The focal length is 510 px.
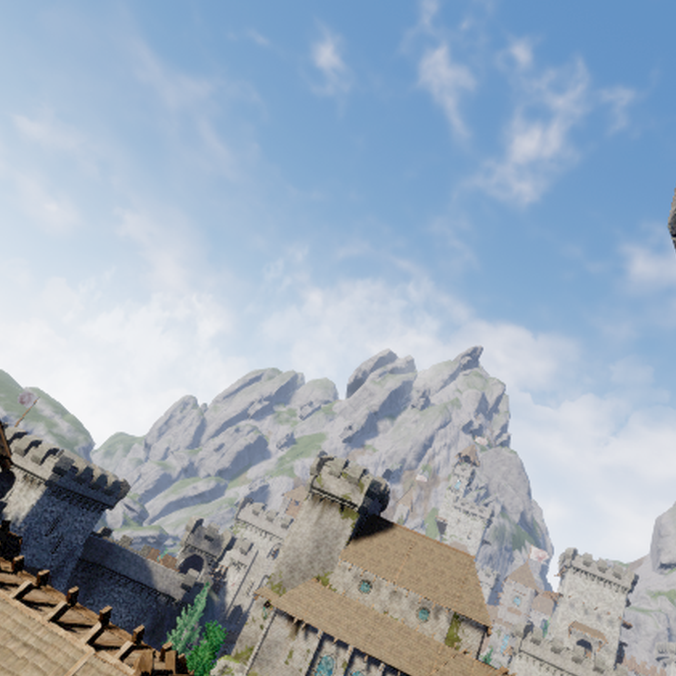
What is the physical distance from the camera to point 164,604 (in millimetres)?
66403

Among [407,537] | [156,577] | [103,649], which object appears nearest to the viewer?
[103,649]

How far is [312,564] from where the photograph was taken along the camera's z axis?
51.9 meters

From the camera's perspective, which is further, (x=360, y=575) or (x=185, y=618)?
(x=185, y=618)

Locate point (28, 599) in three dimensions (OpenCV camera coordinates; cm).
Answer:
(-842, 725, 1521)

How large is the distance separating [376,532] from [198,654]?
37.1m

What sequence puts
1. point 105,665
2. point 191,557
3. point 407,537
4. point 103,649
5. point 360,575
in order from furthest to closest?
point 191,557
point 407,537
point 360,575
point 103,649
point 105,665

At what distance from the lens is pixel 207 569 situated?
7238 cm

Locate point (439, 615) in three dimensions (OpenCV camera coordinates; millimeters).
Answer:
(9643, 25706, 46771)

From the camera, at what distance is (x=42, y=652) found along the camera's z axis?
13293 mm

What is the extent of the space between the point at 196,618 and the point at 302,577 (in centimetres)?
1884

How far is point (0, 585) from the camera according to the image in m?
15.8

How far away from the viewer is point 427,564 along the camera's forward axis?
50.4 m

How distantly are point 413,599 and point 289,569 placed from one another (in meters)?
12.7

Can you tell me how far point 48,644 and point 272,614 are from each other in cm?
3824

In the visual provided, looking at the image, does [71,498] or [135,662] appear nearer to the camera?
[135,662]

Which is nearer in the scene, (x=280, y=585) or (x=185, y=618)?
(x=280, y=585)

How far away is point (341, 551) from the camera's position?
51819mm

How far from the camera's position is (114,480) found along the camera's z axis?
61349mm

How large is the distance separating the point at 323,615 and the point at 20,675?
38.4m

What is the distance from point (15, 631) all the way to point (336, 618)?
1500 inches

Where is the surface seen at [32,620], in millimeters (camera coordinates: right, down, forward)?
(-7633, 7216, 14000)

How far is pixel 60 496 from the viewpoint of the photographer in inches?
2227
